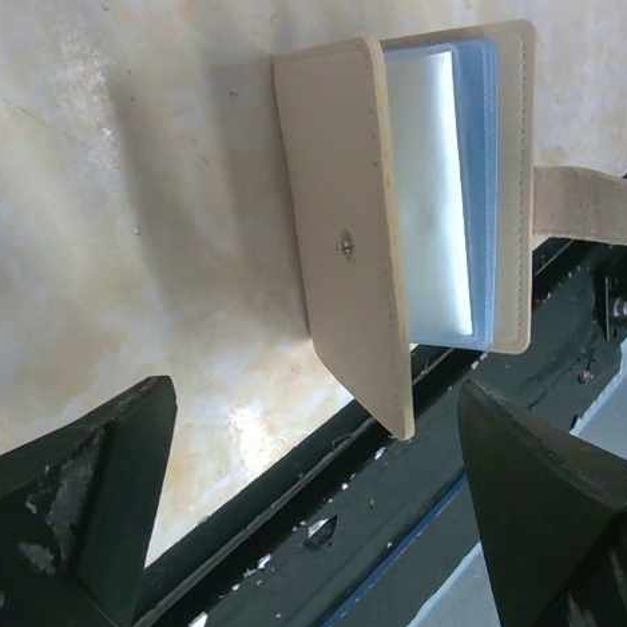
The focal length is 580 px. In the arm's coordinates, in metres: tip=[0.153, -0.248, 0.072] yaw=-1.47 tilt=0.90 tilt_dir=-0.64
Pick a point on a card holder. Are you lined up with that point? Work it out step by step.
Card holder: at (407, 110)
Spot straight below the gripper: (194, 344)
Gap right in the image ≈ 0.046 m
Gap up in the image ≈ 0.074 m
Image right, in the arm's axes = (cos(yaw), sin(yaw)) = (cos(-1.47), sin(-1.47)) = (0.101, -0.995)
Image up, in the arm's axes = (-sin(yaw), cos(yaw)) = (0.995, 0.101)
Move = gap right × image right + gap up × image up = 0.046 × (0.101, -0.995) + 0.074 × (0.995, 0.101) = (0.078, -0.038) m
Target = tip + move = (0.153, -0.248) + (0.078, -0.038) = (0.231, -0.286) m
Length of the move = √(0.078² + (-0.038)²) = 0.087 m
Lined up (within 0.02 m)? 0.087 ≥ 0.02, so no
